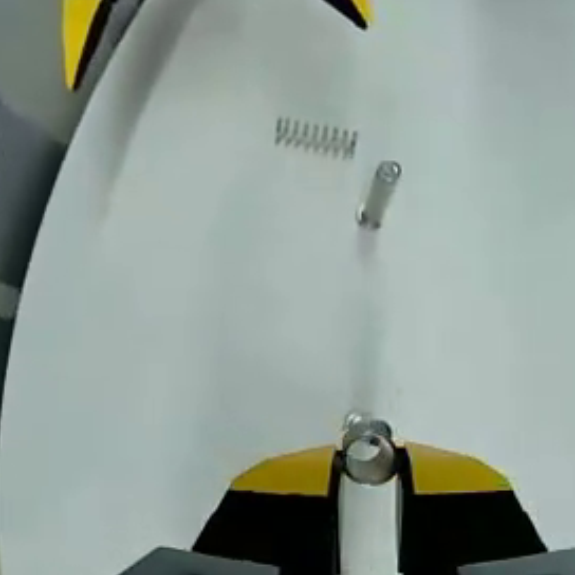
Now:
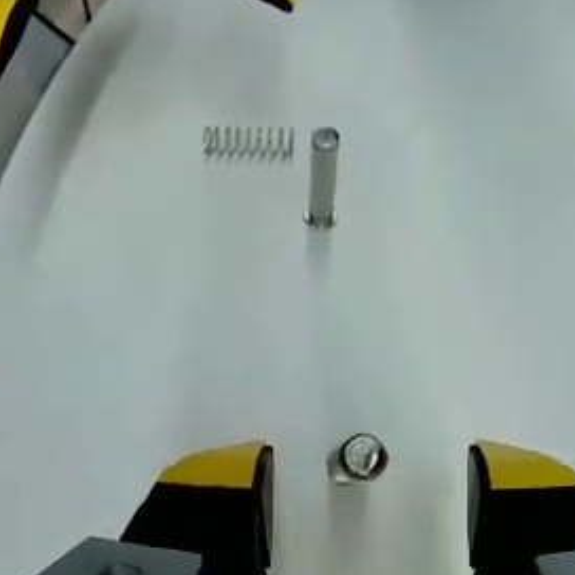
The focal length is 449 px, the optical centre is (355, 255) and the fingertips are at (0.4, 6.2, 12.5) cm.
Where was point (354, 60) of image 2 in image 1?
[419, 62]
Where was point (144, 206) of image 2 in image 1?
[213, 187]
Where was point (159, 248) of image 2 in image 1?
[225, 230]
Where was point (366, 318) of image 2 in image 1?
[398, 317]
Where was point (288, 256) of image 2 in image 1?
[338, 253]
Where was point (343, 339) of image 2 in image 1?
[376, 332]
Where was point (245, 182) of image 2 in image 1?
[305, 172]
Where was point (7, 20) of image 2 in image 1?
[91, 23]
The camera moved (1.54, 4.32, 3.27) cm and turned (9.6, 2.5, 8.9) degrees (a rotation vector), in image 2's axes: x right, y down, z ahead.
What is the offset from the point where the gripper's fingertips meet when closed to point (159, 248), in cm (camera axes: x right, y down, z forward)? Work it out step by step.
In image 1: (225, 230)
Lens distortion: significant, but it mostly cancels in the depth
Corrected for the turn = (225, 230) rotated by (-9.6, -2.5, -8.9) degrees = (206, 328)
Shift in y = 328 - 248 = 80 px
Pixels from centre = 328 - 255 = 73 px
Depth = (focal length · move down - pixels from centre · move ahead) / shift = (449 · 4.32 - 73 · 3.27) / 80 = (1939.68 - 238.71) / 80 = 1700.97 / 80 = 21.3 cm
Right of the camera ≈ -9.9 cm
Down from the camera ≈ -0.3 cm
From the fingertips = (right, down, depth) - fingertips = (-9.9, -0.3, 21.3) - (0.4, 6.2, 12.5) = (-10.3, -6.5, 8.8) cm
Would closing now pinch that exact spot? no
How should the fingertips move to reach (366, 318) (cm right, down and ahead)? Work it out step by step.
In image 1: (398, 317)
Lens distortion: small
Corrected for the turn = (398, 317) rotated by (-9.6, -2.5, -8.9) degrees = (395, 389)
Shift in y = 389 - 318 = 71 px
Pixels from centre = 389 - 255 = 134 px
Depth = (focal length · move down - pixels from centre · move ahead) / shift = (449 · 4.32 - 134 · 3.27) / 71 = (1939.68 - 438.18) / 71 = 1501.5 / 71 = 21.1 cm
Right of the camera = (x - centre x) · depth / focal length = (366 - 355) · 21.1 / 449 = 0.5 cm
Down from the camera = (y - centre y) · depth / focal length = (318 - 255) · 21.1 / 449 = 3.0 cm
From the fingertips = (right, down, depth) - fingertips = (0.5, 3.0, 21.1) - (0.4, 6.2, 12.5) = (0.1, -3.2, 8.6) cm
Would closing now pinch that exact spot? no
